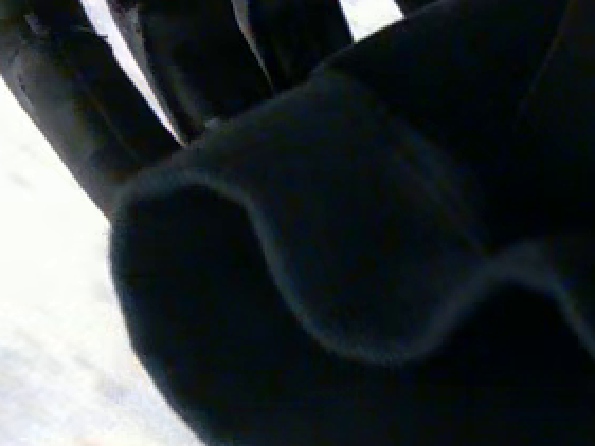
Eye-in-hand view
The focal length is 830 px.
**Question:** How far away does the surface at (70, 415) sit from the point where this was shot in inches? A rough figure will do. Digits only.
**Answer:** 19

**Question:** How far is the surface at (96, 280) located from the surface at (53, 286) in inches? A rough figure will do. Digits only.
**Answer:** 1

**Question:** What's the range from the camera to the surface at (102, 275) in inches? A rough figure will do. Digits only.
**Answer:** 21

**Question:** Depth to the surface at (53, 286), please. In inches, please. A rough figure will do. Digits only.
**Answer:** 21

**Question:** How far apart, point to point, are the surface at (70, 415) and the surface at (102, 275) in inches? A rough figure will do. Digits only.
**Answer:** 3

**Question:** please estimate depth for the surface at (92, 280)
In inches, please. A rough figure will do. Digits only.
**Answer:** 21

